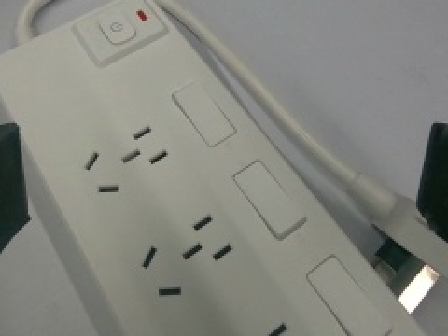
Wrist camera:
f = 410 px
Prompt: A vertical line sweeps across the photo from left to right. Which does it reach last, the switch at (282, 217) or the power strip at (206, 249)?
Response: the switch

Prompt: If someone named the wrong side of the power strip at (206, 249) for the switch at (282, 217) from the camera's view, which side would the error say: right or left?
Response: left

